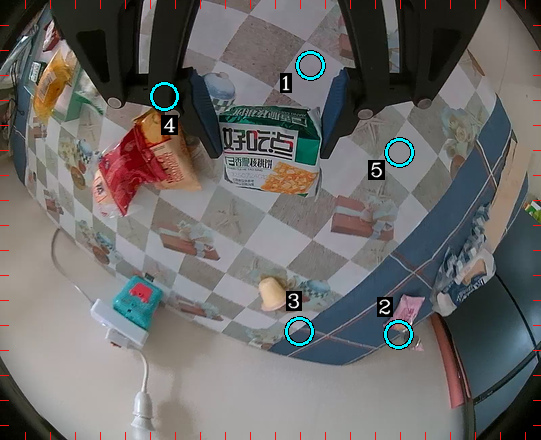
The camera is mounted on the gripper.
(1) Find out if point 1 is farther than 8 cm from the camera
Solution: yes
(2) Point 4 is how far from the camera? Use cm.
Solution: approximately 6.2 cm
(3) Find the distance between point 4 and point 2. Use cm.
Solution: approximately 59.4 cm
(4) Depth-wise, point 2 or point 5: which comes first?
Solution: point 5
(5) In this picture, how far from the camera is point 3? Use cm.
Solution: approximately 36.2 cm
